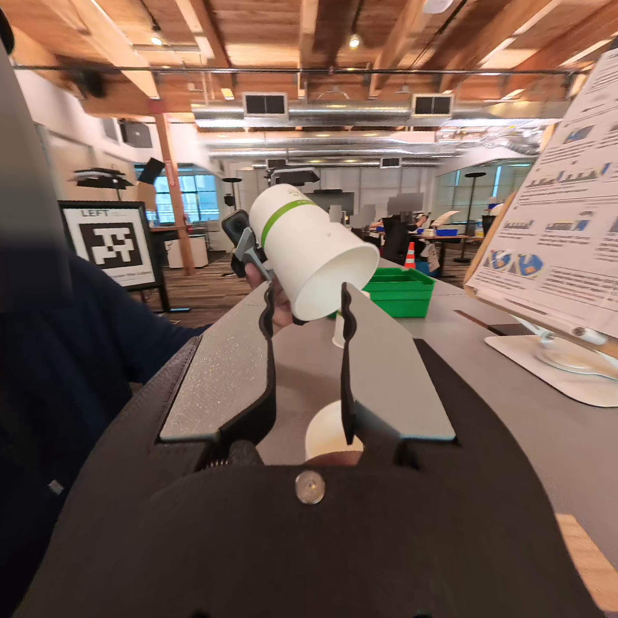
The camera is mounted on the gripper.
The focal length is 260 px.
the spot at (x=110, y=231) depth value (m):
0.882
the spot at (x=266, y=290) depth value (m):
0.123
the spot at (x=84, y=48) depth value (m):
3.673
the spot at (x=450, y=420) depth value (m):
0.066
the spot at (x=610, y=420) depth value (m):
0.337
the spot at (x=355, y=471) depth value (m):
0.052
